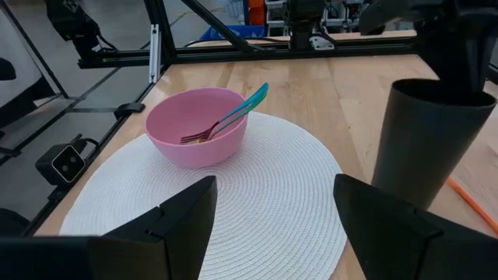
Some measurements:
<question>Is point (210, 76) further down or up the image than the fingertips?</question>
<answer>Point (210, 76) is further up in the image.</answer>
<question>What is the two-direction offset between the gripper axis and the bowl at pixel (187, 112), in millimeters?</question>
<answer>The alignment correction needed for the bowl at pixel (187, 112) in gripper coordinates is 111mm left and 44mm down.</answer>
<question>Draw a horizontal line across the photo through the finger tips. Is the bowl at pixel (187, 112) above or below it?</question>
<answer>The bowl at pixel (187, 112) appears above the finger tips in the photo.</answer>
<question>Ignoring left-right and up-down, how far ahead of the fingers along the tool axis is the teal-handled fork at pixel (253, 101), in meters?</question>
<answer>The forward offset of the teal-handled fork at pixel (253, 101) from the gripper's fingertips along the tool axis is 0.246m.</answer>
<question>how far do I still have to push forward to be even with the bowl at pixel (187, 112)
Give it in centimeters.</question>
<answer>Along the gripper's pointing direction, the bowl at pixel (187, 112) lies ahead of the fingertips by 30.3cm.</answer>
